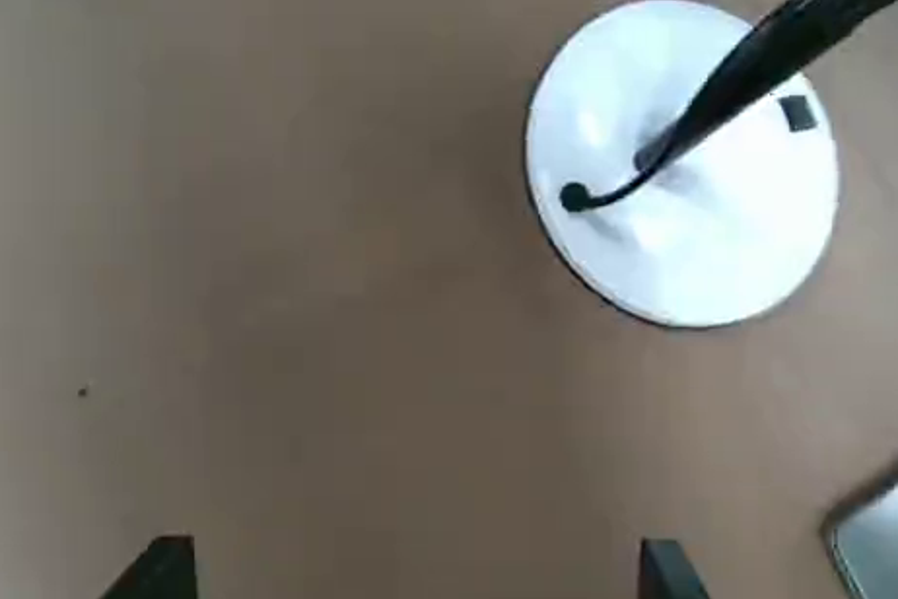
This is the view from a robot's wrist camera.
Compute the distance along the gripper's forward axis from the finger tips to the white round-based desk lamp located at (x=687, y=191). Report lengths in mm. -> About 170 millimetres.
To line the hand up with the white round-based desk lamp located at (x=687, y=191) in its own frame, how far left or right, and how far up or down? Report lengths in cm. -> Right: 9.9 centimetres, then up: 7.8 centimetres.
